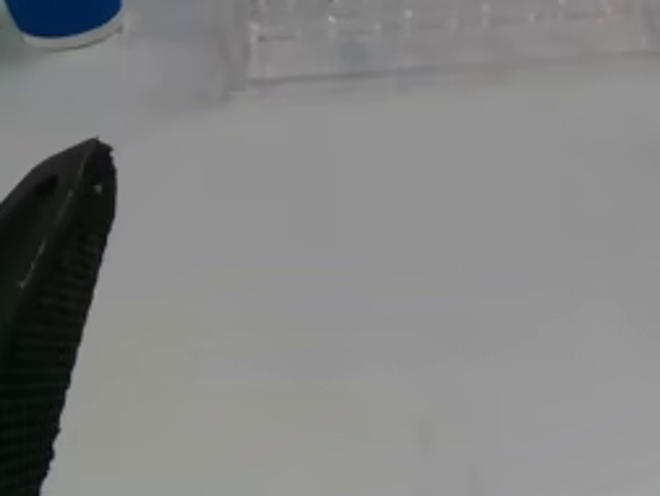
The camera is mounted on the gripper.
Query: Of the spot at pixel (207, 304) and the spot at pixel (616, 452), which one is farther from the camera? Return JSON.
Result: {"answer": "spot at pixel (207, 304)"}
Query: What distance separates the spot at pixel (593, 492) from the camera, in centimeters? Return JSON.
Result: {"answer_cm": 24.5}
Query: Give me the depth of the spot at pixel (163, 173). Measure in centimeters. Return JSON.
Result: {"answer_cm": 37.2}
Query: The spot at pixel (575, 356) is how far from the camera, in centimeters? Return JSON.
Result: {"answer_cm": 28.1}
